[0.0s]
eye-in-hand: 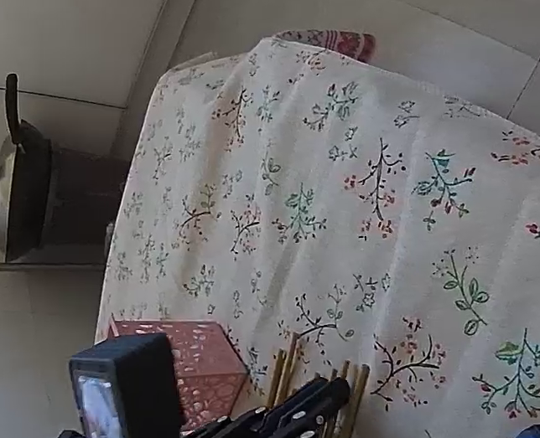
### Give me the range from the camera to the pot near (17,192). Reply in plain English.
Close to 99.5 centimetres.

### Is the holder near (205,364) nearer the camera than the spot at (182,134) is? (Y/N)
Y

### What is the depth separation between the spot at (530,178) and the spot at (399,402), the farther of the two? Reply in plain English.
Approximately 4.8 centimetres.

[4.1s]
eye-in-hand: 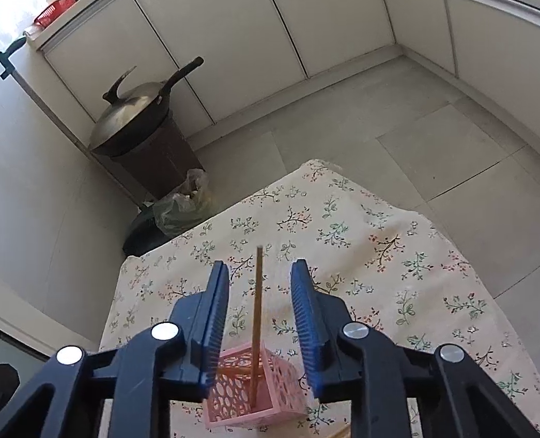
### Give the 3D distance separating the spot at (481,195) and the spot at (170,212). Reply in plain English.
The distance is about 81.3 centimetres.

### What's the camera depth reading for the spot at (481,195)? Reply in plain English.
65.1 centimetres from the camera.

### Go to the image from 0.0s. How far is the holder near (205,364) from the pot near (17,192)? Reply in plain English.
roughly 78.7 centimetres

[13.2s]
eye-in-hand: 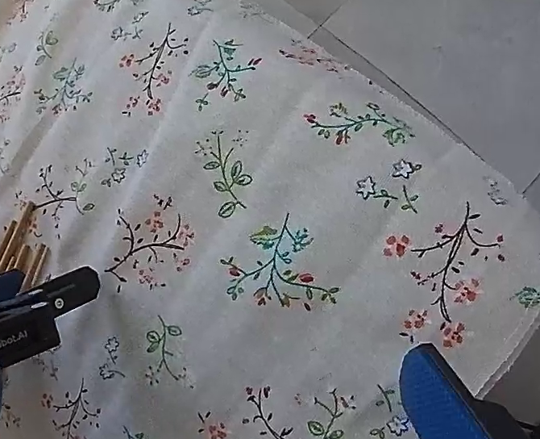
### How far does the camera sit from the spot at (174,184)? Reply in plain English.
Looks like 26.0 centimetres.

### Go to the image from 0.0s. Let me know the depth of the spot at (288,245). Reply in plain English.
Roughly 37.8 centimetres from the viewpoint.

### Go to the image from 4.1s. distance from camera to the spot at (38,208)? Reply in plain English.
66.5 centimetres from the camera.

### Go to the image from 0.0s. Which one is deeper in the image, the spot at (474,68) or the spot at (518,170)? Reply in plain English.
I think the spot at (474,68).

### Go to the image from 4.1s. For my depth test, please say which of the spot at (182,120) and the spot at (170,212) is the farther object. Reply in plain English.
That would be the spot at (182,120).

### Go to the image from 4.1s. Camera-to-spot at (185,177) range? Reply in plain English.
I'd estimate 102.6 centimetres.

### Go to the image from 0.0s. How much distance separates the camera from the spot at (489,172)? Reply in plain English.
Looks like 24.5 centimetres.

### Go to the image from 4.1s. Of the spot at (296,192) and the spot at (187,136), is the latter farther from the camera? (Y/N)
Y

